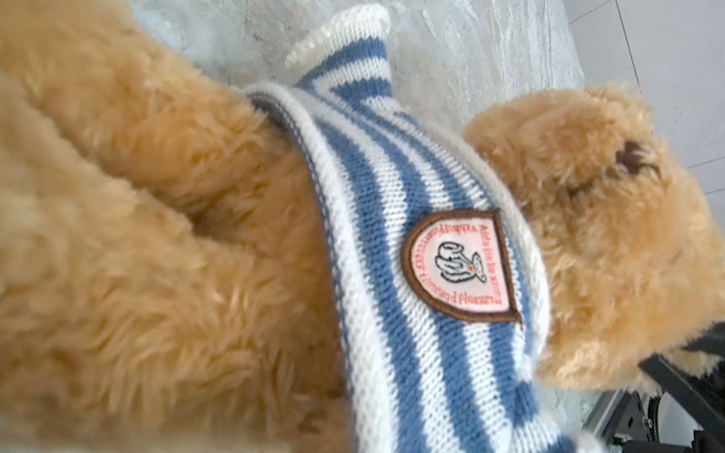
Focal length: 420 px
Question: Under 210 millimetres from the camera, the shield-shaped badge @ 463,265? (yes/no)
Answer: Yes

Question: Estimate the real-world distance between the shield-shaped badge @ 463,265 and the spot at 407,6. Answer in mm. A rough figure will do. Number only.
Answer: 278

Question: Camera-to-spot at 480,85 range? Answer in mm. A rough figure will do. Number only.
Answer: 383

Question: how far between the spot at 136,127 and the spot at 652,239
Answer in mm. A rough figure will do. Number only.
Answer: 163

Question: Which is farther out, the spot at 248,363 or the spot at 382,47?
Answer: spot at 382,47

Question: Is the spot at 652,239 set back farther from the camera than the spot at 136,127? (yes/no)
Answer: Yes

